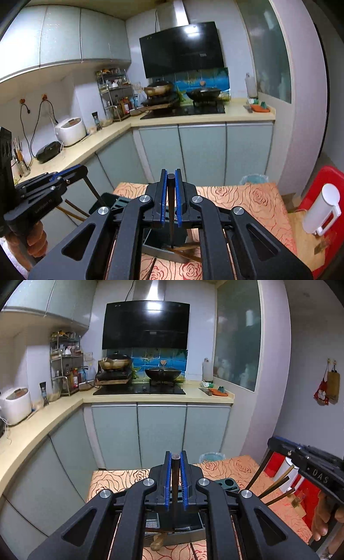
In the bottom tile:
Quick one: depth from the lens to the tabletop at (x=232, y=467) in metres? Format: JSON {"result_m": 0.484}
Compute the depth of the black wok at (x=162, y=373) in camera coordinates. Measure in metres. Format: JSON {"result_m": 1.025}
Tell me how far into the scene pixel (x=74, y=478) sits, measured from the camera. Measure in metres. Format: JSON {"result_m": 0.693}
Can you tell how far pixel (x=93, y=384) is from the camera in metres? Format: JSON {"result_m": 1.176}
